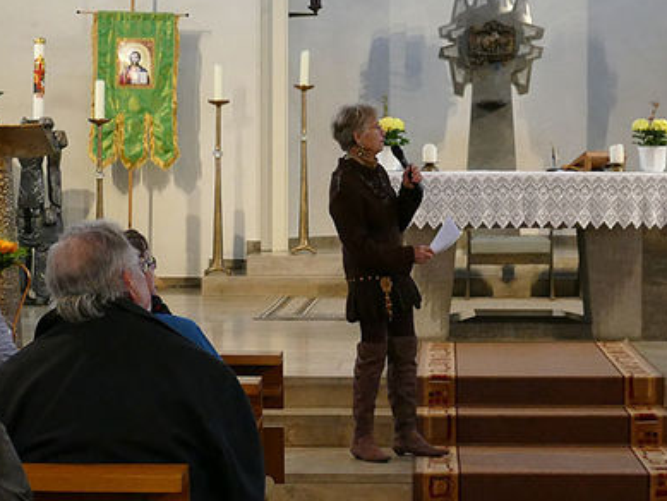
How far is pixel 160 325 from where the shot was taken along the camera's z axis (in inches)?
132

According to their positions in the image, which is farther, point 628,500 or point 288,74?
point 288,74

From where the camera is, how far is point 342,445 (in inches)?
265

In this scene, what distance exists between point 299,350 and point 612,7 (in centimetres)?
666

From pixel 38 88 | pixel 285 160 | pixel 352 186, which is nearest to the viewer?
pixel 352 186

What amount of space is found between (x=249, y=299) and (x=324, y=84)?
9.17 ft

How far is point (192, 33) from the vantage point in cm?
1229

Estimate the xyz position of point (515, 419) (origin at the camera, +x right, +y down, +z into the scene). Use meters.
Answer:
(0.78, 0.73, 6.72)

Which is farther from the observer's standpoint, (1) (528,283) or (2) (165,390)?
(1) (528,283)

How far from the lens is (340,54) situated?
1330 cm

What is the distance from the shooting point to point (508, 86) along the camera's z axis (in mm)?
11333

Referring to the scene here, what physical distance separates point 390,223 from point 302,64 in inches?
214

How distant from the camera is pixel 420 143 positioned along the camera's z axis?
1345 centimetres

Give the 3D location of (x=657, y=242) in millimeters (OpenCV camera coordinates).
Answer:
(1791, -42, 8557)

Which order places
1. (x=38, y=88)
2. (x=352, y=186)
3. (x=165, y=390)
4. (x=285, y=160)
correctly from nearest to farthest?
(x=165, y=390), (x=352, y=186), (x=38, y=88), (x=285, y=160)

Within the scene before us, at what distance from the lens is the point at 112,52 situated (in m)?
12.0

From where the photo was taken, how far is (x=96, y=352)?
334cm

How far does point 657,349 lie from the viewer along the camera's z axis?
317 inches

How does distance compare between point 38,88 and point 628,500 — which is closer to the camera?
point 628,500

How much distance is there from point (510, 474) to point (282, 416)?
113 cm

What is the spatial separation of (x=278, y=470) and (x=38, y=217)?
6.41 m

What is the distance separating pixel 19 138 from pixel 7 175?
1.28 feet

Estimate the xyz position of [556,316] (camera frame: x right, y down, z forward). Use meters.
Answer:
(1.29, 0.38, 8.99)
